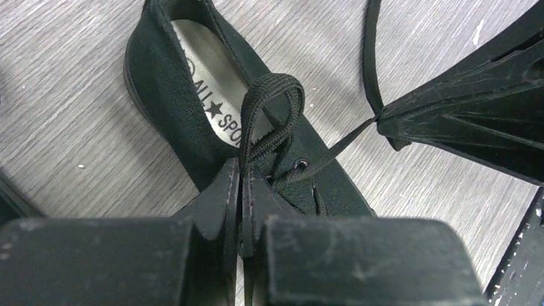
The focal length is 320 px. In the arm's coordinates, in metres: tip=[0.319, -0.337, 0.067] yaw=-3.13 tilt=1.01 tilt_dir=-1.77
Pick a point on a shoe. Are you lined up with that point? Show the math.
Shoe: at (201, 52)
Where the gripper would land, going straight down: (212, 165)
Error right in the picture ≈ -0.014 m
Error up in the picture ≈ 0.058 m
Picture right, in the arm's axes = (cos(yaw), sin(yaw)) = (cos(-3.13), sin(-3.13)) = (-1.000, -0.012)
Picture up, in the arm's axes = (-sin(yaw), cos(yaw)) = (0.012, -1.000)
Move = error right · picture right + error up · picture up = -0.014 · (-1.000, -0.012) + 0.058 · (0.012, -1.000) = (0.015, -0.058) m
Target = tip + move = (0.319, -0.337) + (0.015, -0.058) = (0.334, -0.395) m
Length of the move = √(0.015² + (-0.058)²) = 0.060 m
Lined up (within 0.02 m)? 0.060 ≥ 0.02, so no
